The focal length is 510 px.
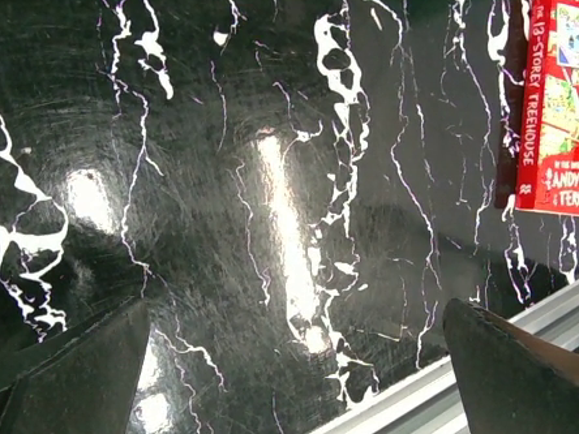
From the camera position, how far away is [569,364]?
0.093 metres

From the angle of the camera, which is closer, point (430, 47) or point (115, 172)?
point (115, 172)

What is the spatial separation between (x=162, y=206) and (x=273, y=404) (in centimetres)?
11.0

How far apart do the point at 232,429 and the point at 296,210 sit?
0.108 m

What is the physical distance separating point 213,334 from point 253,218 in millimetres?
55

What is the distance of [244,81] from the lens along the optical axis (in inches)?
9.09

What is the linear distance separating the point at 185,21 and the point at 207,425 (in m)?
0.176

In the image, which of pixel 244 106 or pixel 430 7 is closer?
pixel 244 106

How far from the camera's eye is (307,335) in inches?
9.93

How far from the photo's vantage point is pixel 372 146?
0.270m

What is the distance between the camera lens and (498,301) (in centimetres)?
33.2

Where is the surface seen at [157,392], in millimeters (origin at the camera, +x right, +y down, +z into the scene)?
(-56, 75, 214)

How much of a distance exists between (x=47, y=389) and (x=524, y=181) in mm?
315

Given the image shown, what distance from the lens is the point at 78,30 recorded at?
0.641 ft

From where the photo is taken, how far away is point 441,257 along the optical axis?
300 mm

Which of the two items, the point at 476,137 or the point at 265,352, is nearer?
the point at 265,352

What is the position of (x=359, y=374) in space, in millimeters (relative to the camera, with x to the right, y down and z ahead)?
(38, 86, 271)

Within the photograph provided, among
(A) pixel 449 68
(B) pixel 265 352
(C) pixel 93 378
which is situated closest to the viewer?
(C) pixel 93 378

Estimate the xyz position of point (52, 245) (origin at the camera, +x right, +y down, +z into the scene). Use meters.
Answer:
(-0.088, 0.011, 0.192)

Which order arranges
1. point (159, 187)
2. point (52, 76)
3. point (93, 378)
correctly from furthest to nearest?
point (159, 187)
point (52, 76)
point (93, 378)

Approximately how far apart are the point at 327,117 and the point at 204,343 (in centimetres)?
12.3

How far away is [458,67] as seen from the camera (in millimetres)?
302

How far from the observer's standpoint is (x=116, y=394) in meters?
0.121
